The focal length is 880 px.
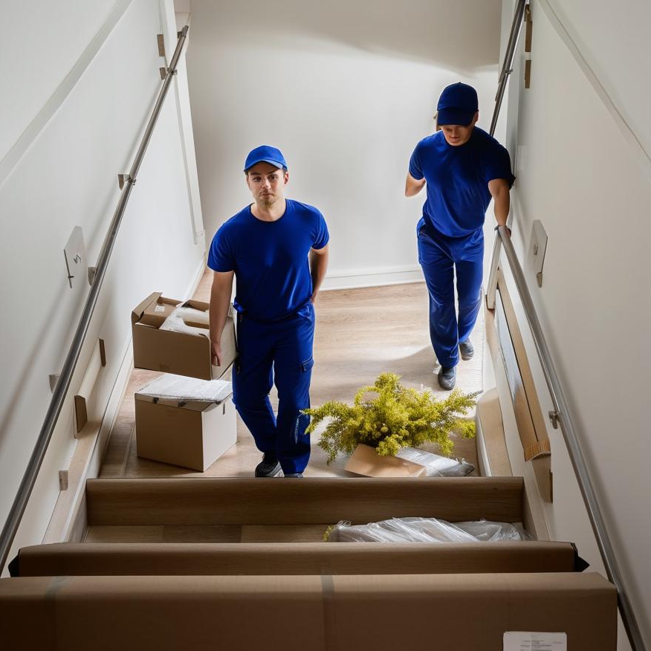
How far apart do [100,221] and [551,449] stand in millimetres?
2025

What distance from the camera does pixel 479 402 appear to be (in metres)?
4.22

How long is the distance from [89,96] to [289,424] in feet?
5.16

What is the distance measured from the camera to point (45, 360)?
9.66ft

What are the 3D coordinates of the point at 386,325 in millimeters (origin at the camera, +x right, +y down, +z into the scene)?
(386, -3, 5537)

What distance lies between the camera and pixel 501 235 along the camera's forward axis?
140 inches

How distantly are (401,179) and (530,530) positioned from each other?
3.43 meters

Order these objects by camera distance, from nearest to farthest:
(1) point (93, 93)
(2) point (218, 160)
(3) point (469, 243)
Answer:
(1) point (93, 93), (3) point (469, 243), (2) point (218, 160)

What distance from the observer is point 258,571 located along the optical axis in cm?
224

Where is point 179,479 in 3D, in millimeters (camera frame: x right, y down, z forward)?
(-555, 585, 3333)

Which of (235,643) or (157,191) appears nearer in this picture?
(235,643)

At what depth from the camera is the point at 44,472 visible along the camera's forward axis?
2974 millimetres

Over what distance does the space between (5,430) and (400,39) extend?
4154 mm

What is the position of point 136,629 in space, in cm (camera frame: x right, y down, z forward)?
(-41, 66, 193)

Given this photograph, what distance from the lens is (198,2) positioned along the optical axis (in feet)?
18.6

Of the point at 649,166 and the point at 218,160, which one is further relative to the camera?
the point at 218,160

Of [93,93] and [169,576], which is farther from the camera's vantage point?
[93,93]

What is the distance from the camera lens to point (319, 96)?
5.94 m

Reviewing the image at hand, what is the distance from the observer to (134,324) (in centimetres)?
369

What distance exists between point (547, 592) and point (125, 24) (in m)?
3.22

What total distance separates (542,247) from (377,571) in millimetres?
1636

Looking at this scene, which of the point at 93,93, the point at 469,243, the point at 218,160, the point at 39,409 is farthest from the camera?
the point at 218,160

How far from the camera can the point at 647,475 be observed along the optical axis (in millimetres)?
2137
